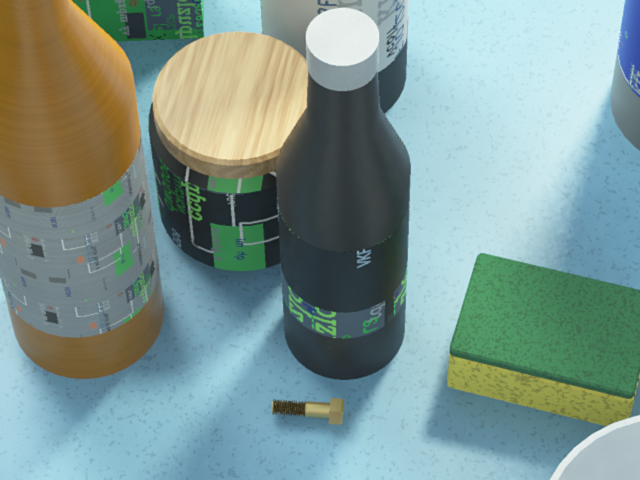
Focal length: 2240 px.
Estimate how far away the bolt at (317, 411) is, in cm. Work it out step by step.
Real size ≈ 3.5 cm
Edges: (272, 411), (343, 411)
Size in pixels = 343 − 272 = 71 px
Depth = focal length × real size / size in pixels = 2240 × 3.5 / 71 = 110.4 cm
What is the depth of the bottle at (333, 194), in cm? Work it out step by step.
Real size ≈ 5.8 cm
Edges: (277, 194), (409, 194)
Size in pixels = 409 − 277 = 132 px
Depth = focal length × real size / size in pixels = 2240 × 5.8 / 132 = 98.4 cm
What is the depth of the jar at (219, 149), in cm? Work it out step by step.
Real size ≈ 11.9 cm
Edges: (201, 262), (240, 31)
Size in pixels = √((240 − 201)² + (262 − 31)²) = 234 px
Depth = focal length × real size / size in pixels = 2240 × 11.9 / 234 = 113.9 cm
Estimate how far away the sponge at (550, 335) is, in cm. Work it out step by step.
Real size ≈ 6.6 cm
Edges: (534, 407), (565, 272)
Size in pixels = √((565 − 534)² + (407 − 272)²) = 139 px
Depth = focal length × real size / size in pixels = 2240 × 6.6 / 139 = 106.4 cm
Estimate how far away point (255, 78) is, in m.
1.073
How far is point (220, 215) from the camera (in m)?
1.078
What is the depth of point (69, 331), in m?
1.055
